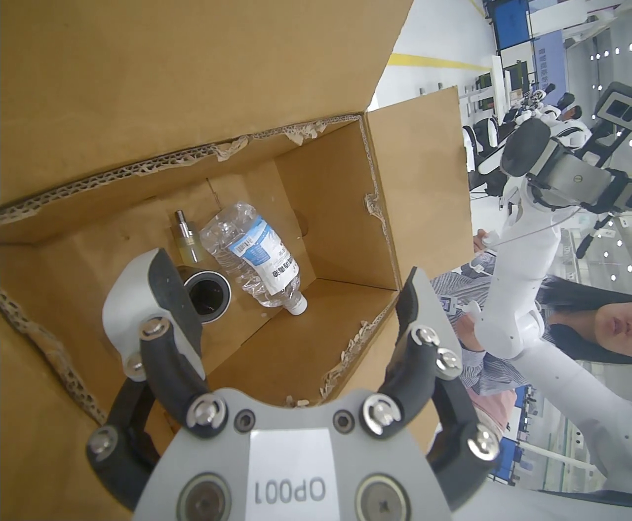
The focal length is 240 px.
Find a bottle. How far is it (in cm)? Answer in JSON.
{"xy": [244, 244], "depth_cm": 26.4}
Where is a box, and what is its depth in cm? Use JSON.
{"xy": [137, 113], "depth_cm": 9.4}
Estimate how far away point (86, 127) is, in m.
0.084
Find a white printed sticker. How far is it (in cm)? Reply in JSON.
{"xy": [293, 483], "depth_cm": 5.1}
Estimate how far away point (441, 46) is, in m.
2.900
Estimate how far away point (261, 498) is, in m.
0.049
